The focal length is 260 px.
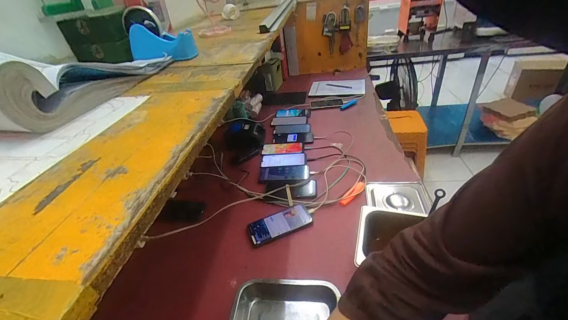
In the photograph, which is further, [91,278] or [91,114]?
[91,114]

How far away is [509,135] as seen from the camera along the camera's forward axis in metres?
1.97

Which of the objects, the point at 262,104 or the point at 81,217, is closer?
the point at 81,217

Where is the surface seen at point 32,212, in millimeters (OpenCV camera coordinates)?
(-199, 41, 204)

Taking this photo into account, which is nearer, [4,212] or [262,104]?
[4,212]

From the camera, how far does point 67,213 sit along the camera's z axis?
19.8 cm

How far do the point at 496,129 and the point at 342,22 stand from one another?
1470 millimetres

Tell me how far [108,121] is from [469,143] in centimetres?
237.3

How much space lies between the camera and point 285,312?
1.724ft

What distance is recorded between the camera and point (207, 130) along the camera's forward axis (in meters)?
0.30

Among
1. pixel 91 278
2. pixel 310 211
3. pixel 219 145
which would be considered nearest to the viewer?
pixel 91 278

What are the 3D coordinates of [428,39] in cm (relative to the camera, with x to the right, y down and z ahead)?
(105.6, -88.0, 188.9)

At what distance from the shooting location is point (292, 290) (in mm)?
530

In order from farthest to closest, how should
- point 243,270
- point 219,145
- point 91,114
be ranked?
point 219,145, point 243,270, point 91,114

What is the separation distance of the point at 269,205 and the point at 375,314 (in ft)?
1.63

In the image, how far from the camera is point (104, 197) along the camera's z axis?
0.692 ft

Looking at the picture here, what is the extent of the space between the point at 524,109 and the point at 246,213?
90.25 inches

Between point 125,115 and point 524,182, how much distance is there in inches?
18.29

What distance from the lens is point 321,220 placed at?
0.71 m

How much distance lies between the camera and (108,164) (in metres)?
0.25

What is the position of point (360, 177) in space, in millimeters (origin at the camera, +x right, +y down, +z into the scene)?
(241, 55, 818)

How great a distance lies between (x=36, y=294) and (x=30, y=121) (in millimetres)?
256

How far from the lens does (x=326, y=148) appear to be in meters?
0.98
